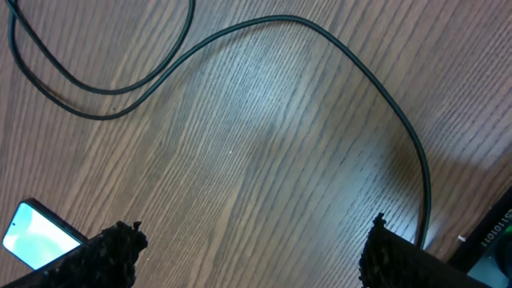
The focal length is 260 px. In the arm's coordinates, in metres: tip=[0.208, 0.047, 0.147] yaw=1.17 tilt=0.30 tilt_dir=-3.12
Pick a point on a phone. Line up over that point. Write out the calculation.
Phone: at (42, 237)
Going straight down, the gripper lands at: (275, 153)
Offset right in the image ~ -0.271 m
Offset up in the image ~ -0.107 m
Image right, in the arm's axes = (cos(yaw), sin(yaw)) = (cos(1.17), sin(1.17)) = (0.390, 0.921)
Image up, in the arm's axes = (-sin(yaw), cos(yaw)) = (-0.921, 0.390)
Move = offset right * image right + offset up * image up = -0.271 * (0.390, 0.921) + (-0.107) * (-0.921, 0.390) = (-0.007, -0.291) m
Target = tip + move = (0.208, 0.047) + (-0.007, -0.291) = (0.201, -0.244) m
Length of the move = sqrt((-0.007)**2 + (-0.291)**2) = 0.291 m
Lined up before the move (within 0.02 m)? 0.291 >= 0.02, so no
